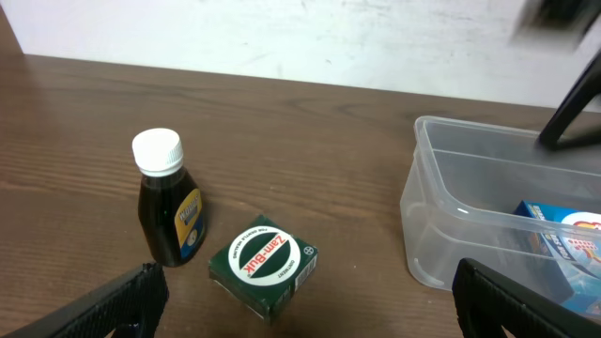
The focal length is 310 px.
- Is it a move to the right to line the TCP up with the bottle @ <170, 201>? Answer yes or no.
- no
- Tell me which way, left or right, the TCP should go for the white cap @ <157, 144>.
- left
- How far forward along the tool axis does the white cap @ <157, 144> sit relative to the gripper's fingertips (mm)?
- 117 millimetres
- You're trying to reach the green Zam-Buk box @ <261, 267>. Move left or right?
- left
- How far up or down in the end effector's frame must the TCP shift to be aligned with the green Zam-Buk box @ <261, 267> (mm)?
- down: 95 millimetres
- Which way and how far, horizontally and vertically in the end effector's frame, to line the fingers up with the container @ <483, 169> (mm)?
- right: 187 millimetres / down: 66 millimetres
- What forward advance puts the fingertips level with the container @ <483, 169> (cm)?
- 21.3 centimetres
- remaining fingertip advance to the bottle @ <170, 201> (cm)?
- 11.2 centimetres
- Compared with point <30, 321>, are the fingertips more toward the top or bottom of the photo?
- top
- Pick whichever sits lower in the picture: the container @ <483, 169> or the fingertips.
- the fingertips
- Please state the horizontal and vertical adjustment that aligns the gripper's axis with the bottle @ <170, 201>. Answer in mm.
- left: 93 millimetres / down: 42 millimetres
